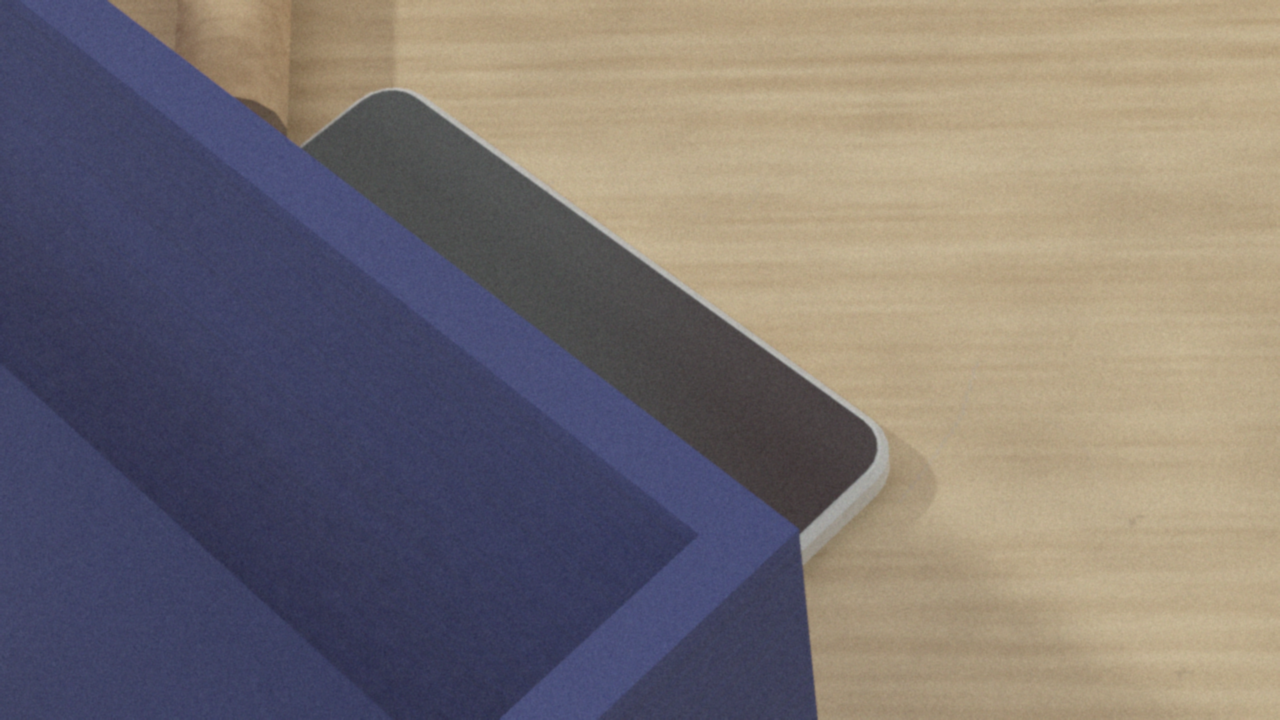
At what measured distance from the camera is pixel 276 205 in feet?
1.020

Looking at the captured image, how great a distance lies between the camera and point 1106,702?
1.466 feet

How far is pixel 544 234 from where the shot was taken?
1.680ft

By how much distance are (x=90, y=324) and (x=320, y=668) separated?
80 millimetres

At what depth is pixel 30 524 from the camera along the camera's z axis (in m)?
0.490

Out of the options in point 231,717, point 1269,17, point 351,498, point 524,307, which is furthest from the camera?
point 1269,17

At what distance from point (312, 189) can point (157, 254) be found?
0.065 meters

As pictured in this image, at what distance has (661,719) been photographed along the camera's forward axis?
0.905 feet

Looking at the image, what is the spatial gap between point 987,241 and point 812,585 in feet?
0.286

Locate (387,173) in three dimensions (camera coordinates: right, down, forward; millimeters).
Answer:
(-53, -39, 526)

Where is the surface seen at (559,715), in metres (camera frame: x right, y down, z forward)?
(-0.008, 0.037, 0.264)

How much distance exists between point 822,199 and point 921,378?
50mm

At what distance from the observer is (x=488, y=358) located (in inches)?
11.52

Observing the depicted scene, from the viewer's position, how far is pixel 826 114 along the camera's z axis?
53.4 centimetres

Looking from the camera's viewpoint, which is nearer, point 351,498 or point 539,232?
point 351,498

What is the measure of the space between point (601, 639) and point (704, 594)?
0.012 metres

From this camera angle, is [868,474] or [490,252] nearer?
[868,474]

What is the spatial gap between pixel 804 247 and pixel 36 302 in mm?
155

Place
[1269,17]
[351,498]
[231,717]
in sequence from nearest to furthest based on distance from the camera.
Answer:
[351,498] < [231,717] < [1269,17]

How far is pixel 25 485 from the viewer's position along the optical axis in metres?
0.495

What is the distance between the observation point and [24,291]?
0.452 metres

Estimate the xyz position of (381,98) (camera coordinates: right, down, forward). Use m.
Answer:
(-0.055, -0.056, 0.539)

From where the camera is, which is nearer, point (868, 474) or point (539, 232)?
point (868, 474)
